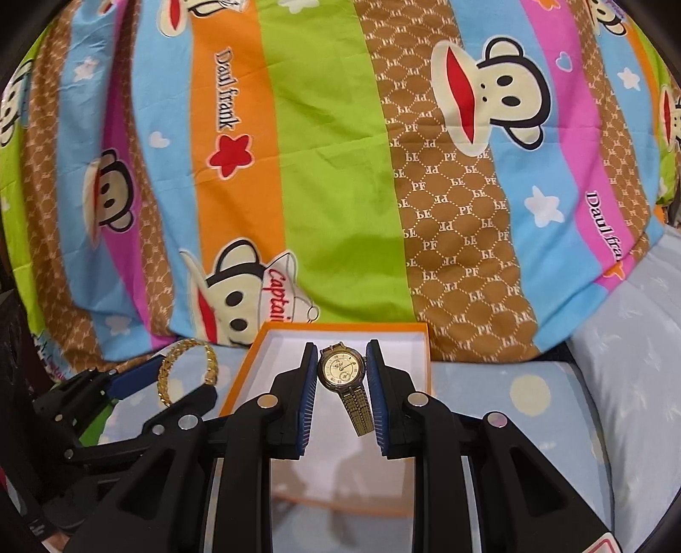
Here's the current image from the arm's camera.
(1) Next: depth of the spot at pixel [145, 348] minus depth of the spot at pixel [198, 161].
Solution: 137 millimeters
(2) Tell me the distance from the viewpoint to the watch @ [340, 368].
Solution: 114 millimeters
(3) i need the depth for the spot at pixel [492, 403]
Solution: 218 millimeters
(4) checking depth order, the spot at pixel [522, 445] or the spot at pixel [472, 309] nearer the camera?
Solution: The spot at pixel [522, 445]
